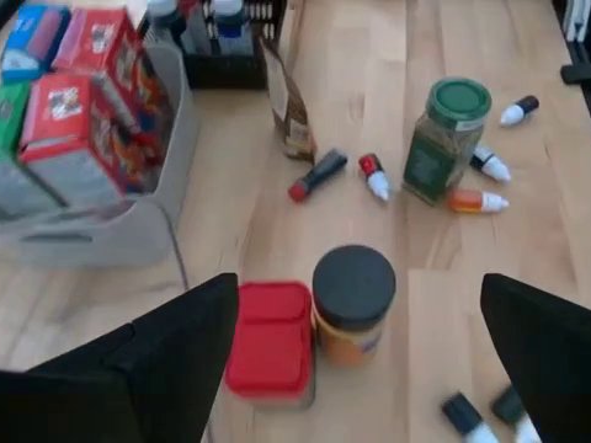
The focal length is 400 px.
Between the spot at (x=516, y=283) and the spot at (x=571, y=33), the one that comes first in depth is the spot at (x=516, y=283).
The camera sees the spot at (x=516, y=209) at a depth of 0.351 m.
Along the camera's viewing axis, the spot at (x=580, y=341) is 0.067 m out.
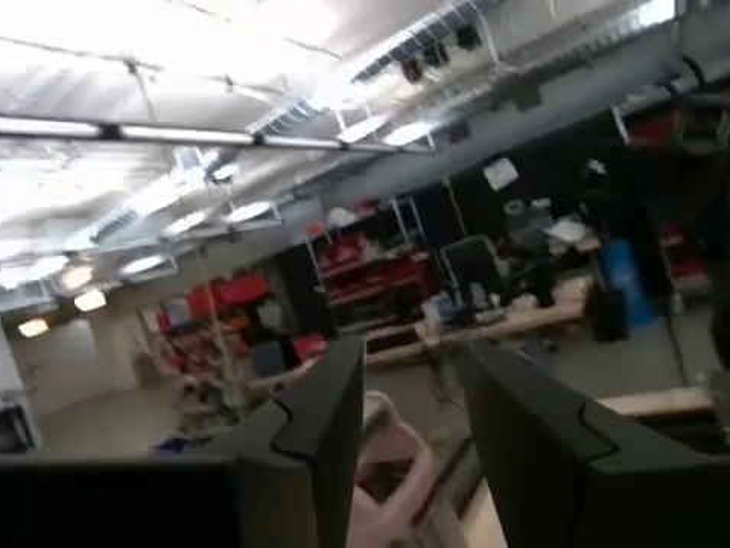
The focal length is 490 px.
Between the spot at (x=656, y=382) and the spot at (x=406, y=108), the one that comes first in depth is the spot at (x=656, y=382).
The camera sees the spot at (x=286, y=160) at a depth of 5.333 m.
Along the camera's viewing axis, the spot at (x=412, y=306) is 2.897 m out.
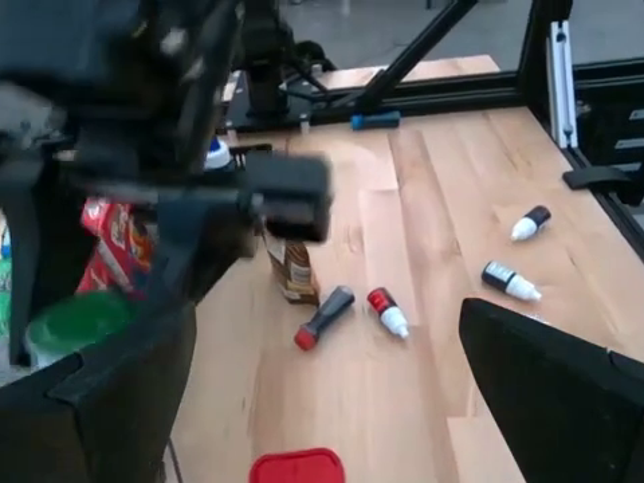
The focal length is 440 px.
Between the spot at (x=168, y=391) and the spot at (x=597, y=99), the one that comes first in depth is the spot at (x=168, y=391).
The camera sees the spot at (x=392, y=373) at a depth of 0.342 m.
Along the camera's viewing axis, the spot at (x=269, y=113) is 0.621 m out.
